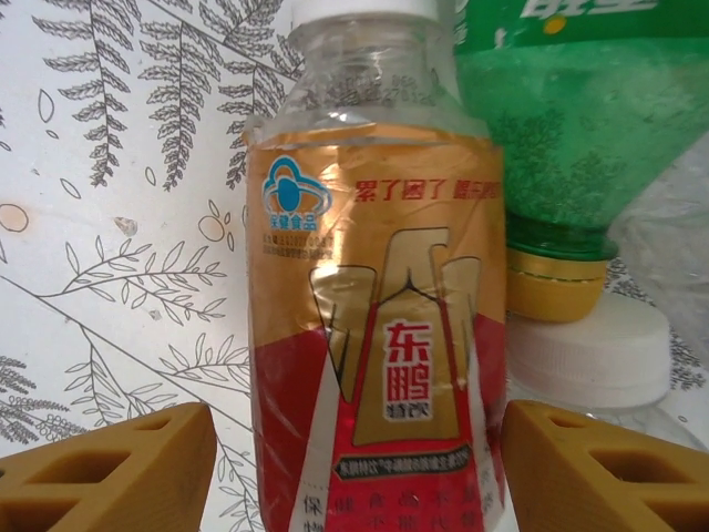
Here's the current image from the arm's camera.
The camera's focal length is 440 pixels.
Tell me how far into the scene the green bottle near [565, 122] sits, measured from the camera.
Roughly 8.6 centimeters.

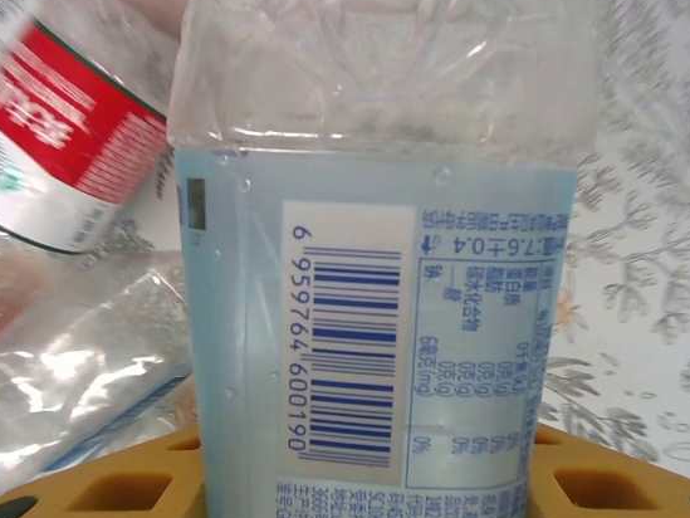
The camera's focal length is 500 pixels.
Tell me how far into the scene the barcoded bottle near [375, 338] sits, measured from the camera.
Roughly 5.5 centimeters.

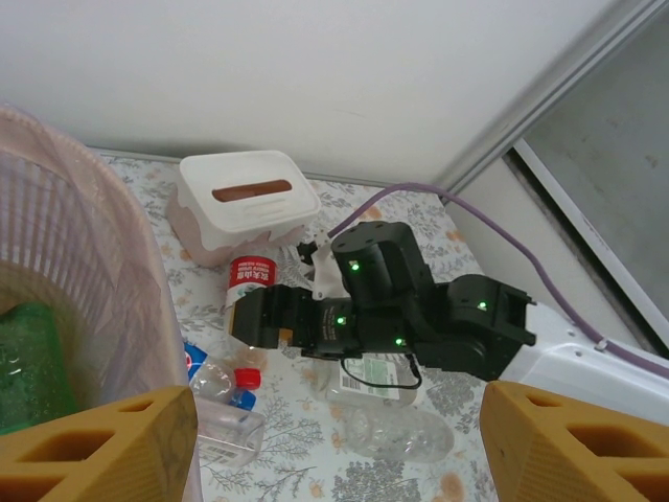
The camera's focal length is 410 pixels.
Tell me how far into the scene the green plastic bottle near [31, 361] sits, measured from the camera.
Roughly 22.9 centimeters.

